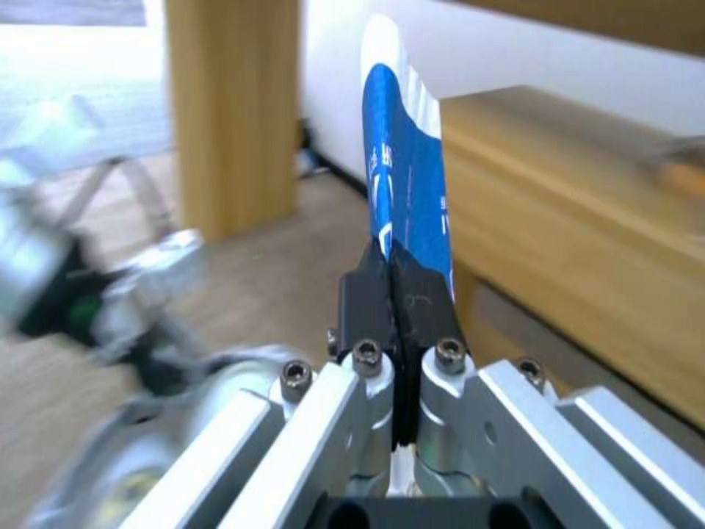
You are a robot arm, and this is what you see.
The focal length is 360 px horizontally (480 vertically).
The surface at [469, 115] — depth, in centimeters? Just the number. 43.1
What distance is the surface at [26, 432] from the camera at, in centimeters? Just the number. 63.0
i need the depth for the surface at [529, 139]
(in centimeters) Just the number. 39.7
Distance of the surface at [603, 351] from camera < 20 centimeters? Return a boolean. False
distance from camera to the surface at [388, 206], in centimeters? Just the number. 13.9
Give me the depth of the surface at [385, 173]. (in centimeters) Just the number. 14.1
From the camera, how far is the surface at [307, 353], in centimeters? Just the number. 82.0
